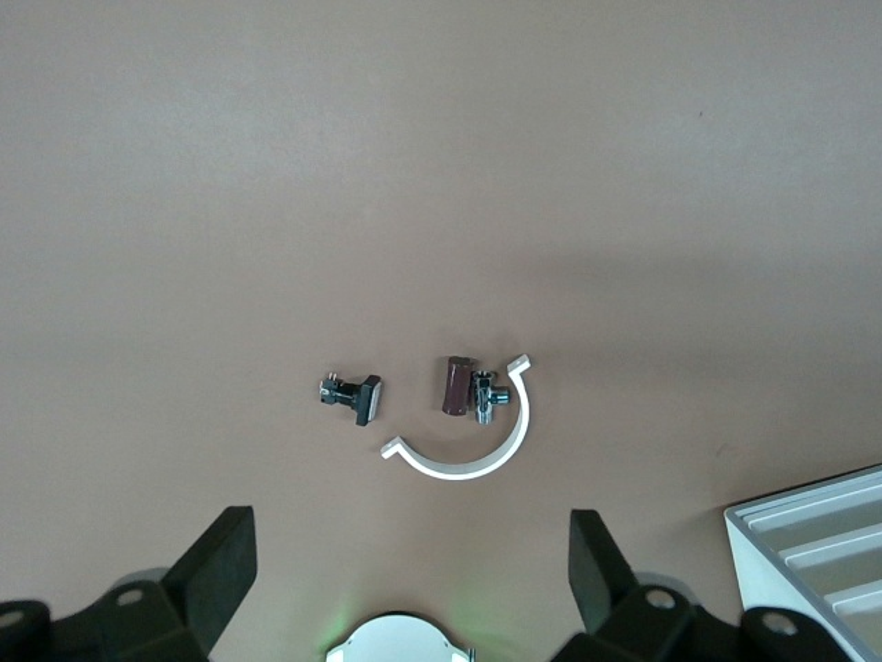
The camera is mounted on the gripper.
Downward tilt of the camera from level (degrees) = 75 deg
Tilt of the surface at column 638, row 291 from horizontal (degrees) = 0 deg
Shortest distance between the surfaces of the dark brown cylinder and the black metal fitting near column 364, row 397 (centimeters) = 6.9cm
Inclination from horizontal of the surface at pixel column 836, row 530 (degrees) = 76 deg
